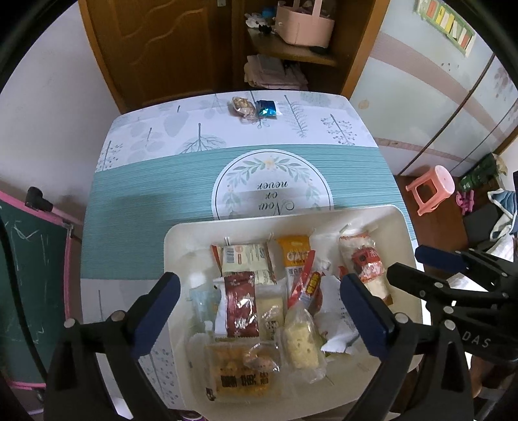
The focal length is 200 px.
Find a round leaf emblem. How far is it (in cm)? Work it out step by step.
Position in the image: (272, 185)
Endpoints: (213, 187), (324, 178)
Apparent span = √((324 - 213)² + (187 - 178)²) = 111 px
Actual span ≈ 19.7 cm
Depth = focal length · actual span / apparent span = 200 · 19.7 / 111 = 35.5 cm
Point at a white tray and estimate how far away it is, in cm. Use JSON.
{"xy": [176, 246], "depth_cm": 21.9}
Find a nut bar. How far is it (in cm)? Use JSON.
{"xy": [241, 107], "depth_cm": 36.5}
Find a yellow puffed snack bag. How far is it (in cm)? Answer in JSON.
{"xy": [299, 340], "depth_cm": 18.0}
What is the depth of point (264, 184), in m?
0.331
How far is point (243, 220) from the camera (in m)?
0.212
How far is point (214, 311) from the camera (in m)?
0.230
